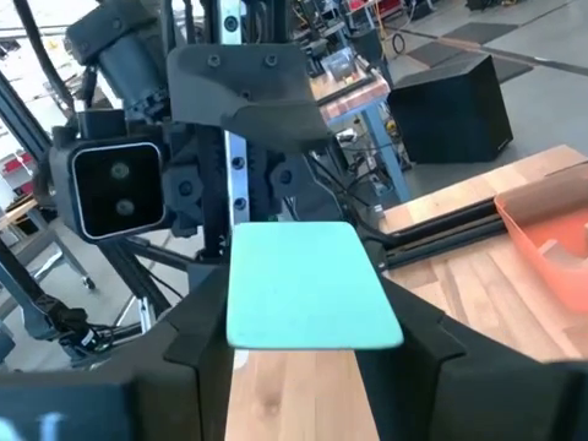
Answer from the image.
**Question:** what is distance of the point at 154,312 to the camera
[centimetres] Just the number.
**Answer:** 73.0

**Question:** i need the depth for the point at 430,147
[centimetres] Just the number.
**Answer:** 282.8

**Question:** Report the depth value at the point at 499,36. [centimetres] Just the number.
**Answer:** 453.0

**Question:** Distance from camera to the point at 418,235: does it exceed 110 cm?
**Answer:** No

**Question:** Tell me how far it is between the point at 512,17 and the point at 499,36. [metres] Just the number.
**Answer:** 0.452

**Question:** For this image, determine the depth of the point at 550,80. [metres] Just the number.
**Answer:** 3.114

